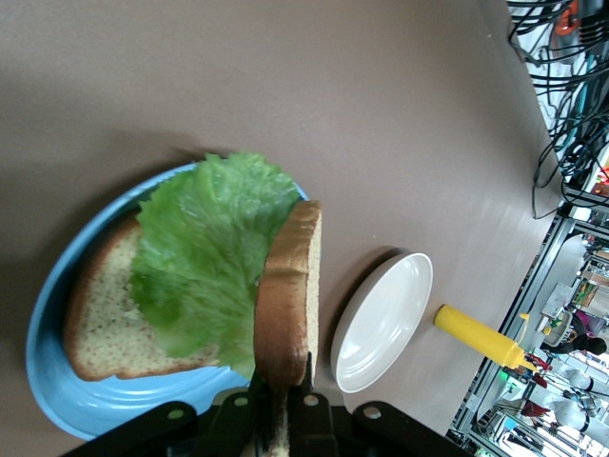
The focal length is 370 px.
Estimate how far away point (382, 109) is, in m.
0.331
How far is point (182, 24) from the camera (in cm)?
18.7
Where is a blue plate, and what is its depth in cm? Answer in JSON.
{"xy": [88, 408], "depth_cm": 21.6}
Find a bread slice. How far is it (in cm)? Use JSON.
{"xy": [108, 337], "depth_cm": 20.3}
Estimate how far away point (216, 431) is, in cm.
9.5
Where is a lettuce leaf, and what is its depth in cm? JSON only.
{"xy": [212, 219], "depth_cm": 18.2}
